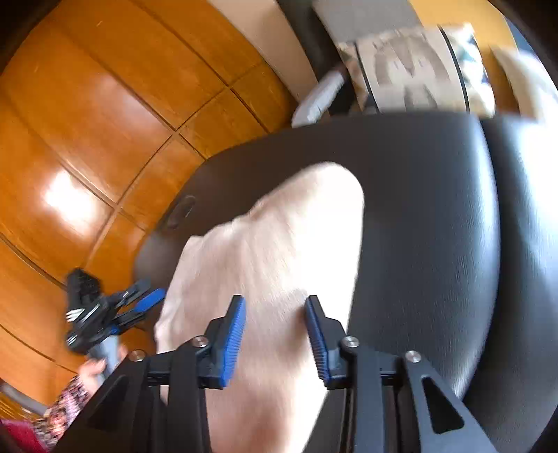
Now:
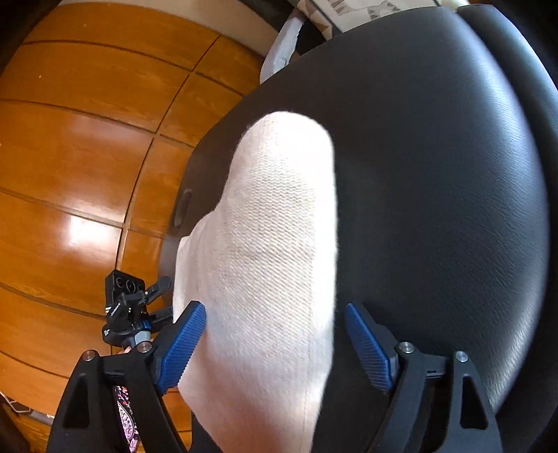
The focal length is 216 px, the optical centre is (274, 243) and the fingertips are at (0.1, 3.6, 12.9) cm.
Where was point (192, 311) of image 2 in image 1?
[239, 304]
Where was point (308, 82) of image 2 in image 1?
[343, 143]
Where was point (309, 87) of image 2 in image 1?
[343, 148]
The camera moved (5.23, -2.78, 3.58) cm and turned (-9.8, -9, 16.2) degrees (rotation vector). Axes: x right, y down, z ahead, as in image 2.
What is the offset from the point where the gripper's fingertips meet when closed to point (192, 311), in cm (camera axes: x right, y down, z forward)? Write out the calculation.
Same point in image 1: (239, 304)
Lens distortion: small
Corrected for the turn = (239, 304) rotated by (9.8, 9, -16.2) degrees = (286, 268)
Disparity in x = 286 − 192 = 94 px
Pixels from centre = 286 − 274 = 12 px
Depth = (focal length × move right − pixels from centre × move ahead) / disparity = (216 × 5.23 − 12 × 3.58) / 94 = (1129.68 − 42.96) / 94 = 1086.72 / 94 = 11.6 cm
Right of the camera ≈ -4.9 cm
Down from the camera ≈ 4.0 cm
Offset = (right, down, depth) − fingertips = (-4.9, 4.0, 11.6) − (0.1, 3.6, 12.9) = (-5.0, 0.4, -1.3) cm
Between the fingers? maybe
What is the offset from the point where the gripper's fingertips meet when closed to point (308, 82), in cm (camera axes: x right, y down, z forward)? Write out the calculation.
Same point in image 1: (343, 143)
Lens distortion: large, but it mostly cancels out here
Corrected for the turn = (343, 143) rotated by (9.8, 9, -16.2) degrees = (350, 62)
Disparity in x = 350 − 308 = 42 px
Pixels from centre = 350 − 274 = 76 px
Depth = (focal length × move right − pixels from centre × move ahead) / disparity = (216 × 5.23 − 76 × 3.58) / 42 = (1129.68 − 272.08) / 42 = 857.6 / 42 = 20.4 cm
Right of the camera ≈ 4.0 cm
Down from the camera ≈ -19.5 cm
Offset = (right, down, depth) − fingertips = (4.0, -19.5, 20.4) − (0.1, 3.6, 12.9) = (3.9, -23.1, 7.5) cm
Between the fingers? no
